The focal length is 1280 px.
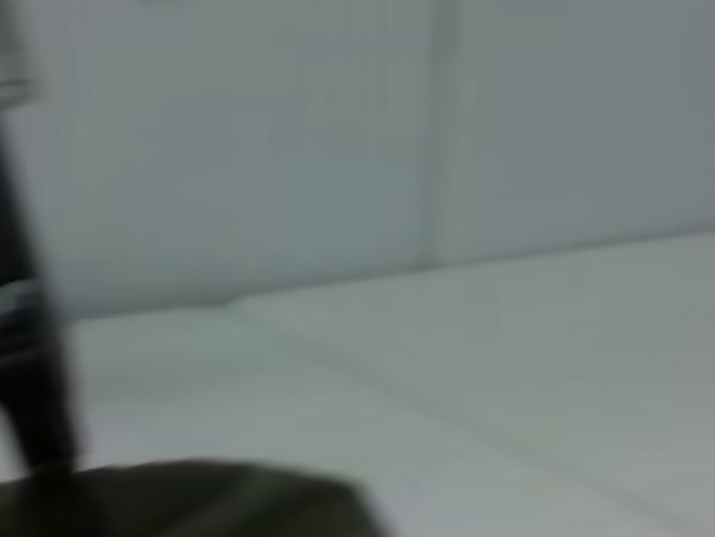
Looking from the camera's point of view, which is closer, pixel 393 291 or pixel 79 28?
pixel 79 28

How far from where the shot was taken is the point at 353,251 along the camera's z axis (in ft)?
3.25

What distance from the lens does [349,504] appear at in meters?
0.57

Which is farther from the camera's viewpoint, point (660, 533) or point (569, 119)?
point (569, 119)

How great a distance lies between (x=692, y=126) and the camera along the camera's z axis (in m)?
1.16

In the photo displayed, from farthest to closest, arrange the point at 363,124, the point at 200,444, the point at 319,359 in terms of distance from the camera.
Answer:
1. the point at 363,124
2. the point at 319,359
3. the point at 200,444

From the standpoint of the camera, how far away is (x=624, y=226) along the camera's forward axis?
1148 mm

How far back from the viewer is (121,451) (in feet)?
2.11

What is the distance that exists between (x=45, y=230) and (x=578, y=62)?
0.47 meters

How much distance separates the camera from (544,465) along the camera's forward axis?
2.109 ft

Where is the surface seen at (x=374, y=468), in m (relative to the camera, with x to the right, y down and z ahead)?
(0.008, 0.097, 0.632)

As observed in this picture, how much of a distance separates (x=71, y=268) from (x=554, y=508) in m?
0.41

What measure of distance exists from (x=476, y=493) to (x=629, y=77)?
59.0 cm

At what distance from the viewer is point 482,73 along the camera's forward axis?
101.5cm

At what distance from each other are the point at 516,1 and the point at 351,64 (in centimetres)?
16.0

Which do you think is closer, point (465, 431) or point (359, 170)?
point (465, 431)

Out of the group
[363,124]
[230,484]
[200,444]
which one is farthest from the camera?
[363,124]

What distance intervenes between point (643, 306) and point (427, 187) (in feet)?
0.62

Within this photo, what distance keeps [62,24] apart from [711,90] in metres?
0.61

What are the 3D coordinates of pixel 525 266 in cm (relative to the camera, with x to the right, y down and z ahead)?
(14.1, -0.2, 109.0)

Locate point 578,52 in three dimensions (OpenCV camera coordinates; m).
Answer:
(0.182, -0.179, 1.065)

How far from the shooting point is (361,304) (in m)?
0.95

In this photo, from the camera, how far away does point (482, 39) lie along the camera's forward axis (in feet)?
3.30
